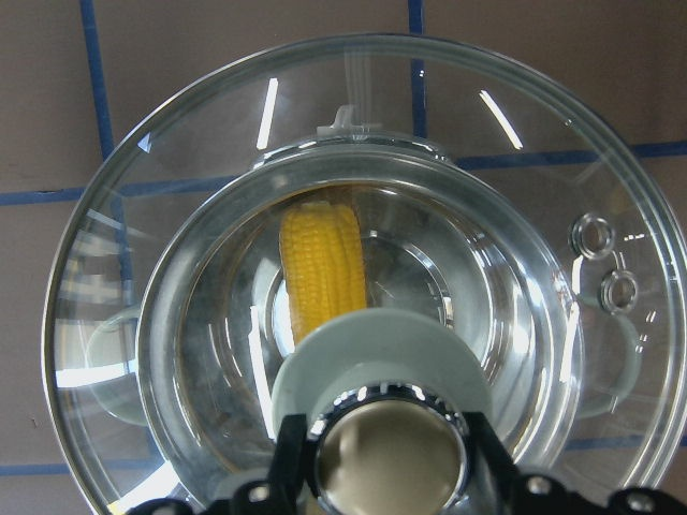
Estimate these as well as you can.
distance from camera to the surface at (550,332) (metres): 0.27
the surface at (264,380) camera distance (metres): 0.28
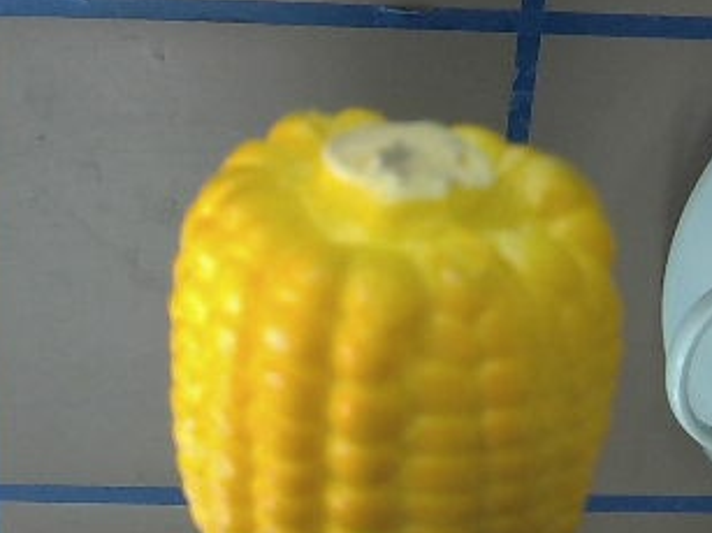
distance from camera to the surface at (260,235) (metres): 0.11
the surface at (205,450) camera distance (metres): 0.12
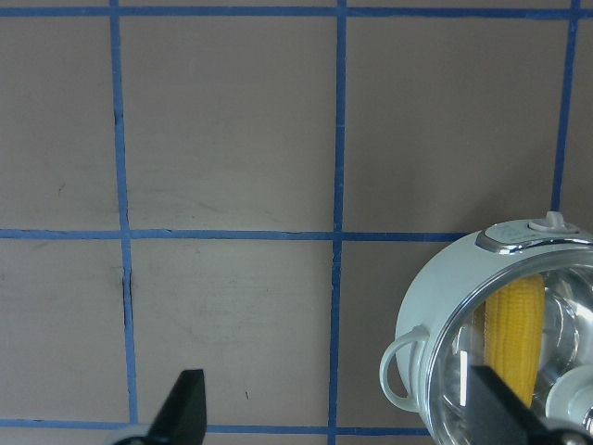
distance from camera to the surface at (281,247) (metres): 0.48
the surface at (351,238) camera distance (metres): 0.48
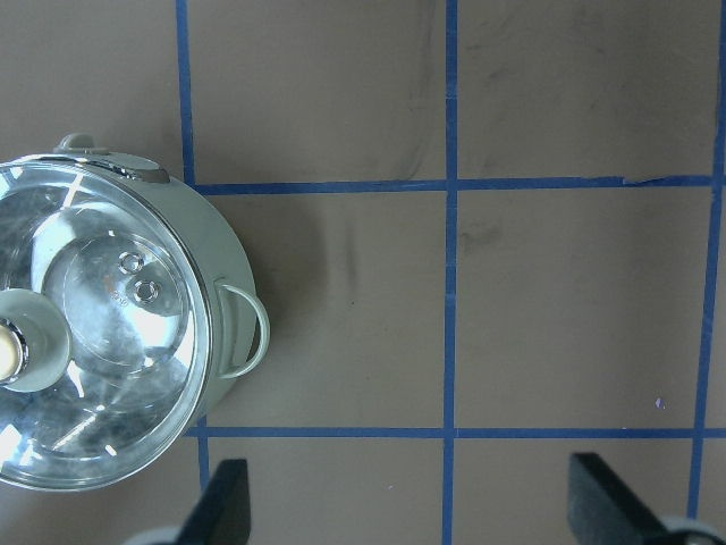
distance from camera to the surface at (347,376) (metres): 0.51
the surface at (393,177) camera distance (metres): 0.48
